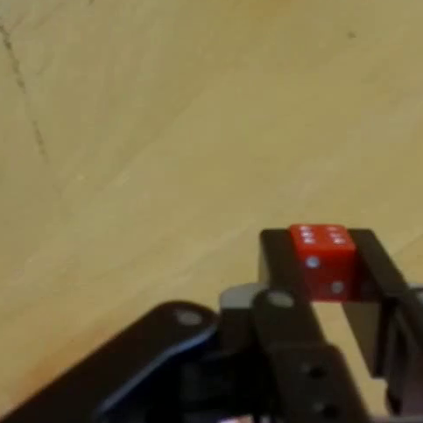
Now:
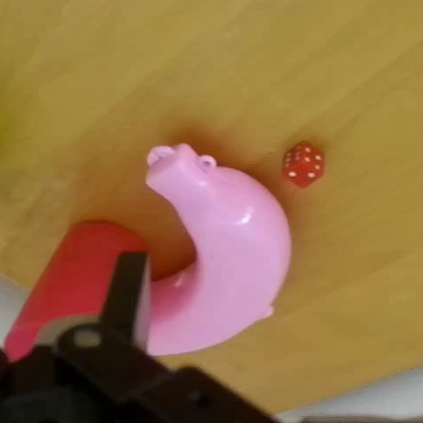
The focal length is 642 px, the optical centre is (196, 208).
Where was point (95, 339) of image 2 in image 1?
on the gripper
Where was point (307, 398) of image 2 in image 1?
out of view
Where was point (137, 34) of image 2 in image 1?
[99, 279]
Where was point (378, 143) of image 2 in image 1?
hidden
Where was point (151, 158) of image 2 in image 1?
hidden
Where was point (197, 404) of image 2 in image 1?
on the gripper
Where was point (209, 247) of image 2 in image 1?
out of view
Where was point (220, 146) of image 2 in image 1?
hidden
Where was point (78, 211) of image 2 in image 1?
out of view
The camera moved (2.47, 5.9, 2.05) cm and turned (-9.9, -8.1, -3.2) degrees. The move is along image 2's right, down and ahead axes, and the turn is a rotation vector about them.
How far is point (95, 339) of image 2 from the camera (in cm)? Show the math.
Match in image 1: it moves with the camera, so can't triangulate
Depth ≈ 11.4 cm
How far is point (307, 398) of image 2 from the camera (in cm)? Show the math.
Match in image 1: out of view, so can't triangulate
Depth ≈ 54.3 cm
